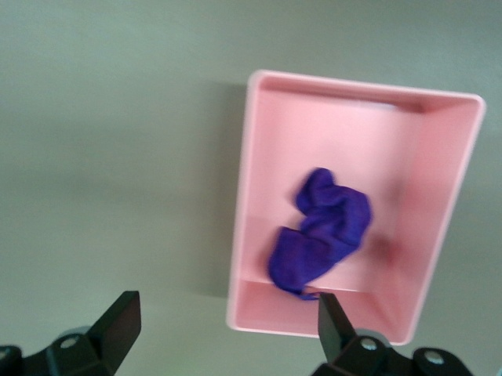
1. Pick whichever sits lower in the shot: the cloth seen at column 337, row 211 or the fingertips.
In the shot, the fingertips appear lower than the cloth seen at column 337, row 211.
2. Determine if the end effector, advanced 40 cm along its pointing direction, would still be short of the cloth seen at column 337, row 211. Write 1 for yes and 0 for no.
0
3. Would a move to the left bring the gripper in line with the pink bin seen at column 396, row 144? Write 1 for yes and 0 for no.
0
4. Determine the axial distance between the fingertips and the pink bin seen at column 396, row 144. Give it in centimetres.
Something like 27.0 cm.
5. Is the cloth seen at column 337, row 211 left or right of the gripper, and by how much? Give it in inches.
About 5.0 in to the right.
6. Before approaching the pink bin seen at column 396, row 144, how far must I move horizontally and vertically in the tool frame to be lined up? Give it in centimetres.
You'd move 21.4 cm to the right and 9.2 cm up.
